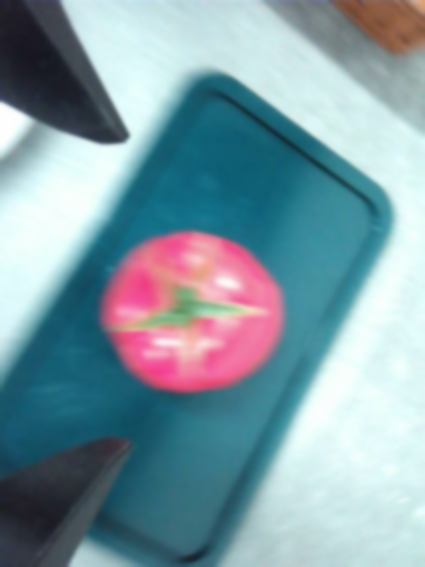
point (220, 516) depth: 23cm.
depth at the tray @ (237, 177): 24cm.
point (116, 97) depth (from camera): 23cm.
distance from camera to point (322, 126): 26cm.
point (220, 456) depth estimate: 23cm.
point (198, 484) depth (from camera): 23cm.
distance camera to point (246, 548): 24cm.
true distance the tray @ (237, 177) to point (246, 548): 22cm.
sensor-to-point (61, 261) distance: 22cm.
